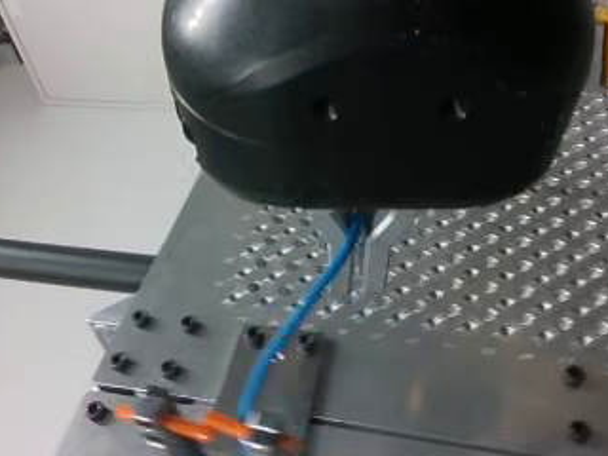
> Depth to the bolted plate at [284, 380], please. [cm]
The bolted plate at [284, 380] lies at roughly 31 cm from the camera.
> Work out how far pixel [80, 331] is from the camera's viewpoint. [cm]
The camera is separated from pixel [80, 331] by 125 cm.
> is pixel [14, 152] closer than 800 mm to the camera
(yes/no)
no
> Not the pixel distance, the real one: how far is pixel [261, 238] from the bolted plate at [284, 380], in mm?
The real-world distance between pixel [261, 238] and the bolted plate at [284, 380] is approximately 111 mm.
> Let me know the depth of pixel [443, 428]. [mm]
Looking through the camera, pixel [443, 428] is about 284 mm away.
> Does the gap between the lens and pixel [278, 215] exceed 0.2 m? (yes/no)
yes
